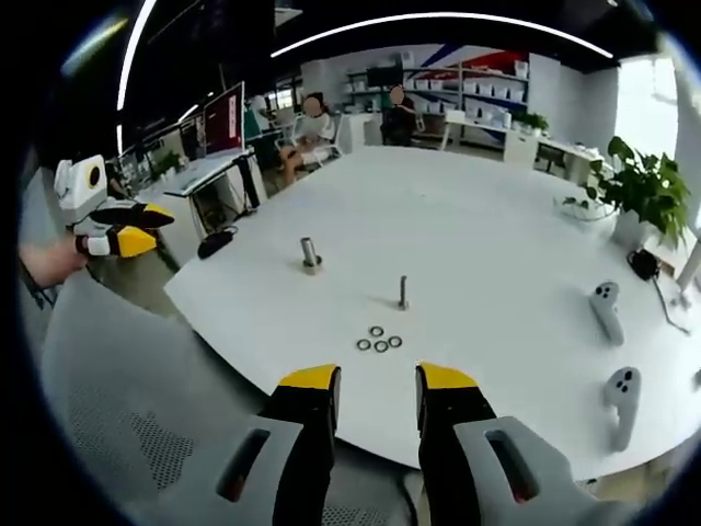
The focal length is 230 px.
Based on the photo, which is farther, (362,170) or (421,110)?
(421,110)

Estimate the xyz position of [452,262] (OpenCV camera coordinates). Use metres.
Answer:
(0.152, -0.003, 0.403)

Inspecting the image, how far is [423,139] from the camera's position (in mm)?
4496

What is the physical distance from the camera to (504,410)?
0.654 ft

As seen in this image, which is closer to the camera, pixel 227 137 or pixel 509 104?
pixel 227 137

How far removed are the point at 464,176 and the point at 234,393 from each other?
0.882 m

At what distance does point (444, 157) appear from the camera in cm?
94.8

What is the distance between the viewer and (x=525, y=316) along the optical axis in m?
0.296

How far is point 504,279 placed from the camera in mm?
358

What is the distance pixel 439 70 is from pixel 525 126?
2875mm

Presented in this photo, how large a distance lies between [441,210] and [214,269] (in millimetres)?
570

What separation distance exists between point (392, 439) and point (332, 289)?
0.814 feet

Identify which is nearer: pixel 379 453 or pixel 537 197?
pixel 379 453

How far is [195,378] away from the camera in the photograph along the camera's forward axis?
25.2 cm

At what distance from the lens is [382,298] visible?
35.4cm

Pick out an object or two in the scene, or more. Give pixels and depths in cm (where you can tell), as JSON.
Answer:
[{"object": "potted plant", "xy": [636, 192]}, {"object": "white table", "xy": [482, 230], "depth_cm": 47.6}, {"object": "thicker metal post", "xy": [310, 255], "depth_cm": 39.2}, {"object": "thin threaded stud", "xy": [403, 294], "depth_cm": 31.6}]

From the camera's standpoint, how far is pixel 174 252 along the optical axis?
1.484m

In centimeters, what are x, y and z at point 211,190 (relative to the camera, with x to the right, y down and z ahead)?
(-172.5, -81.2, 202.1)
